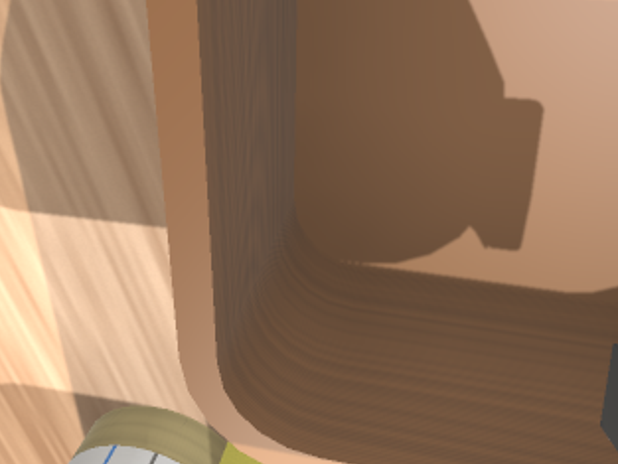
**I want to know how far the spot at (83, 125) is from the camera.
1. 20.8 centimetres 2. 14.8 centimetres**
2.

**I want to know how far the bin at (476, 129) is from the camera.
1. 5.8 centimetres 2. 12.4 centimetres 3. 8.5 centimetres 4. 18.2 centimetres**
2.

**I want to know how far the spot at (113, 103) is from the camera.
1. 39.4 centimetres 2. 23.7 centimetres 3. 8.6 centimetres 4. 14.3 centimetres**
4.

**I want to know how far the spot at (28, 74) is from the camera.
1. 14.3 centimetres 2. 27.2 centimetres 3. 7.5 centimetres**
1.

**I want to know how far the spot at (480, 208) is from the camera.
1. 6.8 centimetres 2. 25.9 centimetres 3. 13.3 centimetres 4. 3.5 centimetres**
3.

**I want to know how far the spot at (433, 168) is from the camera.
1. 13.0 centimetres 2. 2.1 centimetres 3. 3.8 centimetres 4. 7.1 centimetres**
1.

